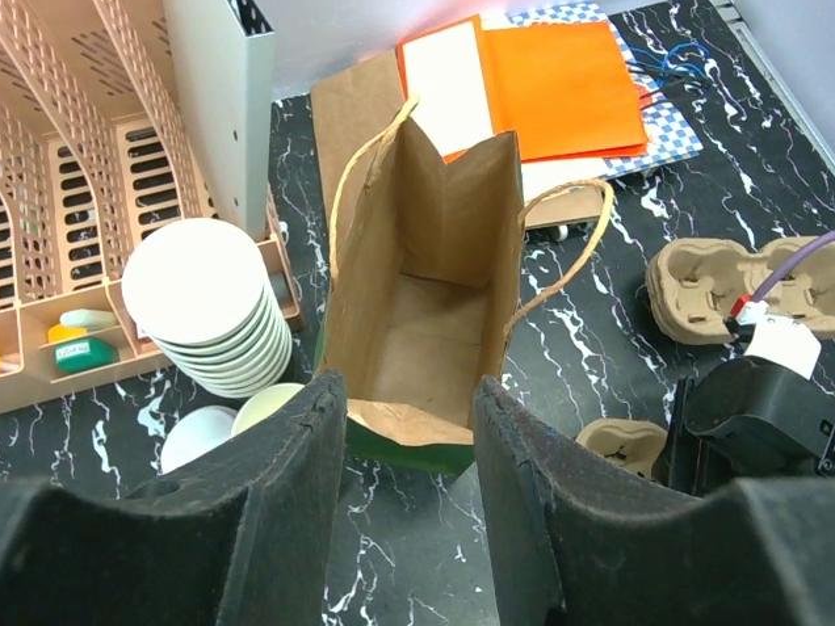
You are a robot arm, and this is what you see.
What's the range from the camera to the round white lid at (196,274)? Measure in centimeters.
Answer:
Approximately 35.9cm
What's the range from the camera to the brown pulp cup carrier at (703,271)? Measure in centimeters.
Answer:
Approximately 59.9cm
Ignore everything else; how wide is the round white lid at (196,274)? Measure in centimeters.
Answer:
Approximately 8.7cm
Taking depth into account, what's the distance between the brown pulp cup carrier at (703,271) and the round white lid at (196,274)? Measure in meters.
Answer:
Approximately 0.505m
